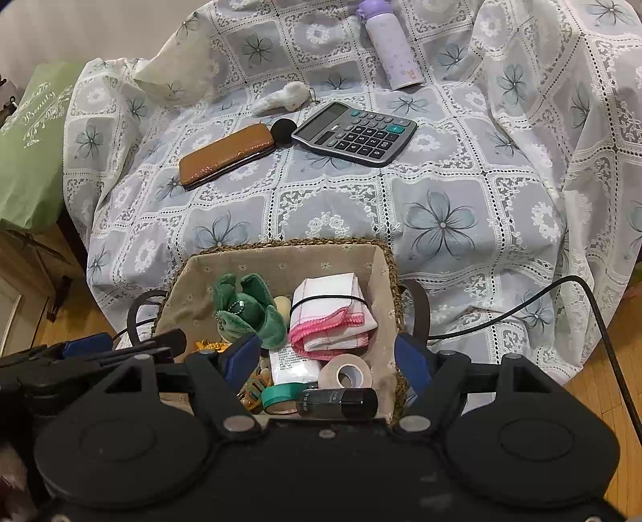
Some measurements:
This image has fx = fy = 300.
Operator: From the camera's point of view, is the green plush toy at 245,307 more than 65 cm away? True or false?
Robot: False.
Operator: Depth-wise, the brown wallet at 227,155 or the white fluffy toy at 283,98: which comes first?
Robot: The brown wallet.
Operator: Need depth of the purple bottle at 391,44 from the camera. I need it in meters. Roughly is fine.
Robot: 0.41 m.
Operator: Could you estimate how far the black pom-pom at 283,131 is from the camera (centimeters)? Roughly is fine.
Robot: 40 cm.
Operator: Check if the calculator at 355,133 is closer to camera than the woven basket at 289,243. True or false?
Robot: False.
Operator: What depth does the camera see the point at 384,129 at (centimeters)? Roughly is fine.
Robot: 38 cm.
